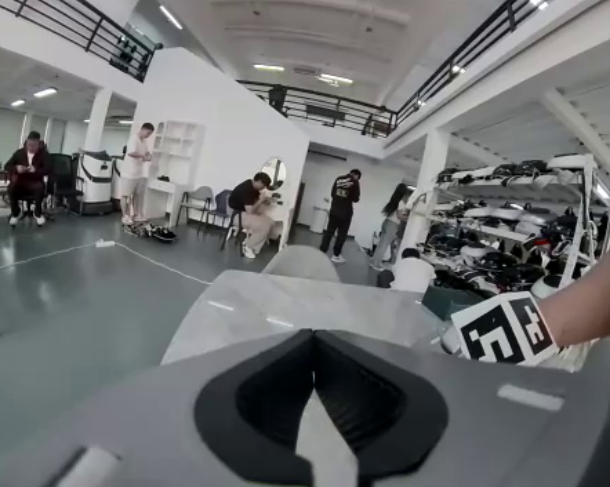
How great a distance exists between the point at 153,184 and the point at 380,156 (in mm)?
4916

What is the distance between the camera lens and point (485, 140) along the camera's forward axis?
2.472 m

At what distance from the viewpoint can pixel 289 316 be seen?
523 millimetres

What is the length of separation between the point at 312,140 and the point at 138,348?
4882mm

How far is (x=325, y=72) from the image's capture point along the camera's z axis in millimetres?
6380

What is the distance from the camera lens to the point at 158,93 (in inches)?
125.35

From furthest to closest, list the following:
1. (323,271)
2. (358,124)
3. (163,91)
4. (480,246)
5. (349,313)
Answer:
(358,124)
(163,91)
(480,246)
(323,271)
(349,313)

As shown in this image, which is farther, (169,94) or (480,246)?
(169,94)

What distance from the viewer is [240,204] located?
9.080 feet

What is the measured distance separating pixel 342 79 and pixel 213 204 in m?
6.751

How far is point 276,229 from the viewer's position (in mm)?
3655

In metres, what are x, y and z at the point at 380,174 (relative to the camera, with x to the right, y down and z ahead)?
(2.026, -1.848, 5.229)

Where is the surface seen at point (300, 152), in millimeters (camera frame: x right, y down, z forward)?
(-93, -1640, 3543)

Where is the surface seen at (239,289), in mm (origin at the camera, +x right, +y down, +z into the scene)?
(-190, 134, 592)

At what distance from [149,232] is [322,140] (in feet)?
13.224

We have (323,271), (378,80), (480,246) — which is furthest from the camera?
(378,80)

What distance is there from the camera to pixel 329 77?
641.6cm

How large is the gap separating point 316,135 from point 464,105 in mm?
3401

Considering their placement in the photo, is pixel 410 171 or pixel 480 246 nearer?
pixel 480 246

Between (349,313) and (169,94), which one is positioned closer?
(349,313)

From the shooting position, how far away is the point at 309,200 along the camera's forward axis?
5.524 metres

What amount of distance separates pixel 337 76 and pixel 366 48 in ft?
5.914

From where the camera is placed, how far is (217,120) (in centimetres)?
338.1
